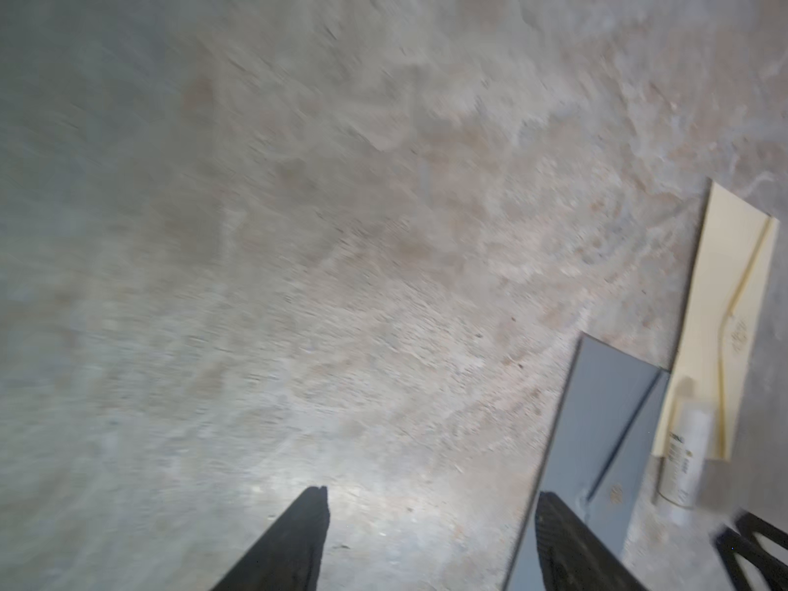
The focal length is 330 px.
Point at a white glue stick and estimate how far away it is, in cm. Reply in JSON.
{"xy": [693, 421], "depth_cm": 29.6}
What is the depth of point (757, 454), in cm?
34.3
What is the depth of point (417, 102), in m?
0.19
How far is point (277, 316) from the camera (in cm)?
17.4
